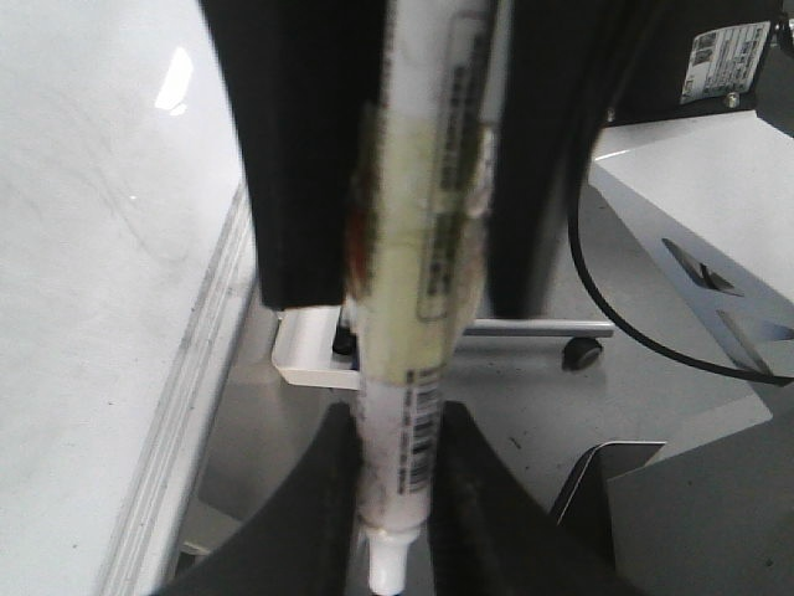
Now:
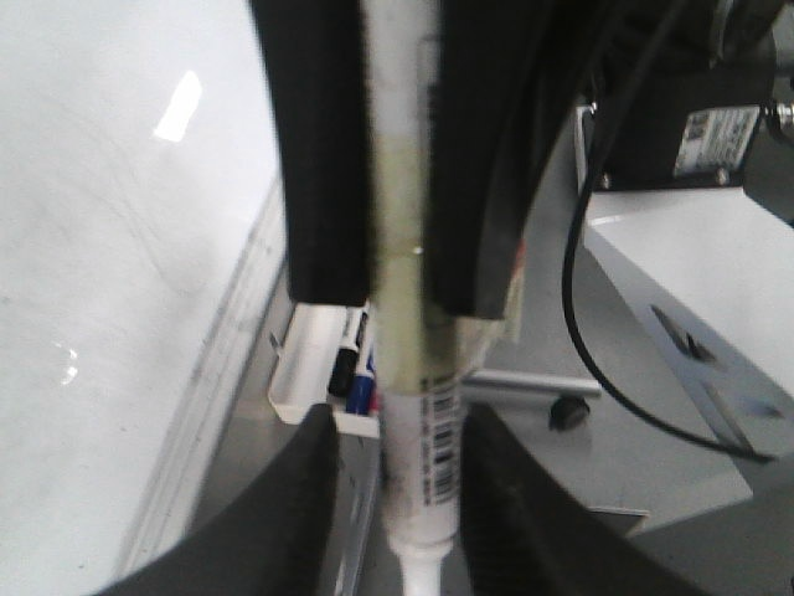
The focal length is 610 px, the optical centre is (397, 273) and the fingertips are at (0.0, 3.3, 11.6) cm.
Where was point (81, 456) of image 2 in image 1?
[66, 433]
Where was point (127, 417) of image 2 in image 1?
[113, 391]
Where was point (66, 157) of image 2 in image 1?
[32, 130]
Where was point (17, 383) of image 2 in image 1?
out of view
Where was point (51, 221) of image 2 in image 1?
[18, 196]
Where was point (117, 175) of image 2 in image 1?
[88, 145]
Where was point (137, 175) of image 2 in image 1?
[110, 144]
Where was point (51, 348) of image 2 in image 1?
[24, 327]
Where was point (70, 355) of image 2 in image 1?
[45, 333]
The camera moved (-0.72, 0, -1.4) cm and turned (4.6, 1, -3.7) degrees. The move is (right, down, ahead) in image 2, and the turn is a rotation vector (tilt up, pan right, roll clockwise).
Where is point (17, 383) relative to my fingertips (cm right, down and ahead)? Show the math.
Match in image 1: out of view, so can't triangulate
Depth by eye ~ 20.7 cm
Right of the camera ~ -12.7 cm
Down from the camera ~ 3.7 cm
From the fingertips = (right, down, depth) - fingertips = (-12.7, 3.7, 20.7) - (0.0, 3.3, 11.6) = (-12.7, 0.4, 9.1) cm
Between the fingers? no
